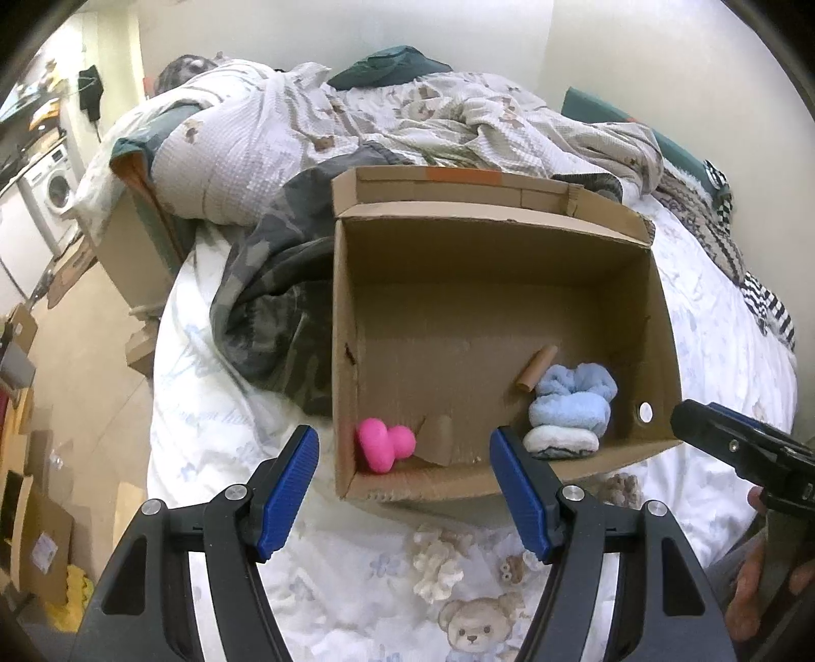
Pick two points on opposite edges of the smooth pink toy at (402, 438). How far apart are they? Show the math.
True span ≈ 2.7 cm
Endpoints: (398, 425), (408, 457)
Span in the image = √((408 - 398)² + (457 - 425)²) = 34 px
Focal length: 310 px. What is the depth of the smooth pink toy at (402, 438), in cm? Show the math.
Distance = focal length · true span / span in the image = 310 · 2.7 / 34 = 24.6 cm
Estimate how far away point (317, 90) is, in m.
0.586
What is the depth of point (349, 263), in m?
0.250
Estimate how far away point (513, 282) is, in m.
0.308
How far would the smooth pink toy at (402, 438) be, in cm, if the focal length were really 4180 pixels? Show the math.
Distance = focal length · true span / span in the image = 4180 · 2.7 / 34 = 331.9 cm
